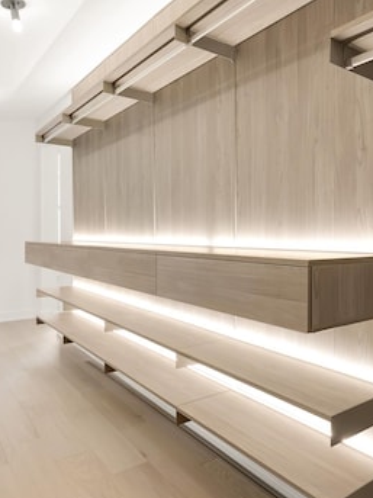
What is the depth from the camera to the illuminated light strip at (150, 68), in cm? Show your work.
Opposite edges: (116, 91), (181, 42)
Actual size across the view ≈ 39.9 cm
Size in pixels = sqrt((181 - 116)^2 + (91 - 42)^2) = 81 px
Focal length ≈ 440 px
Distance from the camera = focal length * actual size / size in pixels = 440 * 39.9 / 81 = 216.7 cm
